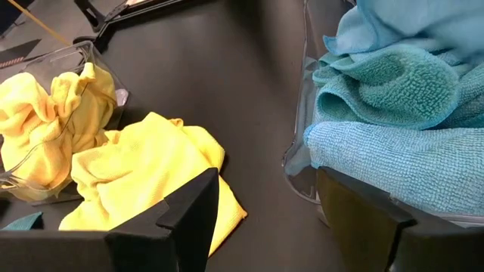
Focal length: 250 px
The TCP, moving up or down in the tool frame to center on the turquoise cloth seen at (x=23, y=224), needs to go 18.3 centimetres down.
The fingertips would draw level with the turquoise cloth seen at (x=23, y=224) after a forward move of 19.3 centimetres.
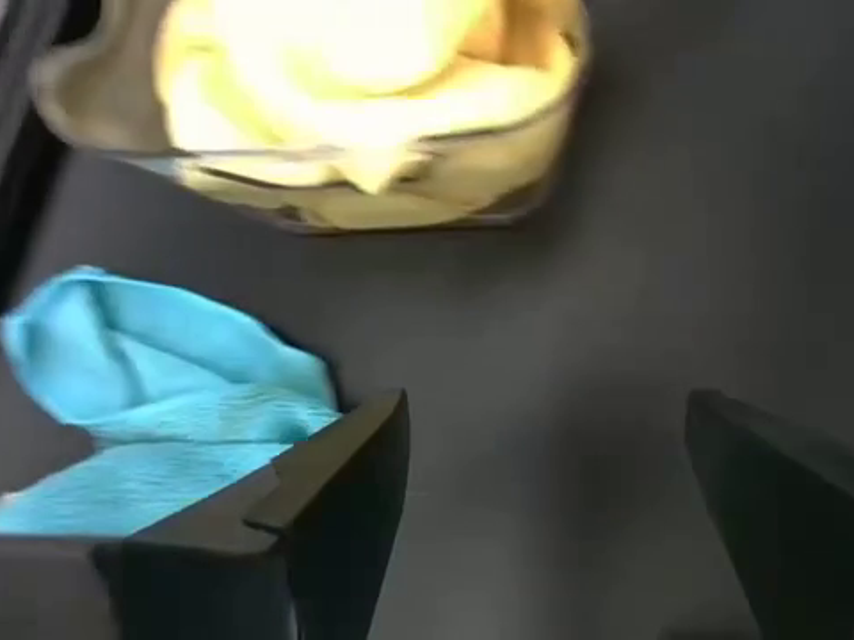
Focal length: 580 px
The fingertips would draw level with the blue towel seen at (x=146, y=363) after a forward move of 13.0 centimetres.
